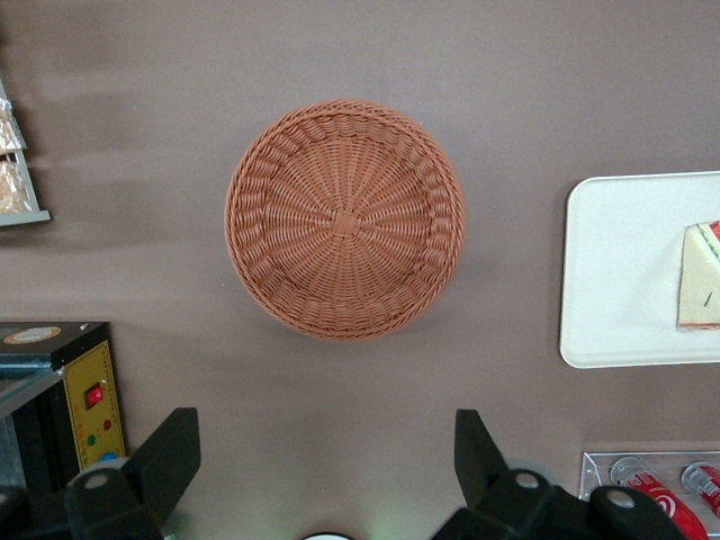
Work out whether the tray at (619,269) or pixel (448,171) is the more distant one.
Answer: tray at (619,269)
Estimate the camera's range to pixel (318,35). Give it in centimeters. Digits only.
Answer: 53.2
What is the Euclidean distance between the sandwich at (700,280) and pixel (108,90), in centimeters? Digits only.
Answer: 81.6
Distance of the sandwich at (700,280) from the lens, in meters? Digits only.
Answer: 0.584
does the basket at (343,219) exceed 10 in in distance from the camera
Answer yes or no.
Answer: Yes
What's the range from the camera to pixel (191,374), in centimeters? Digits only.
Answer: 63.8
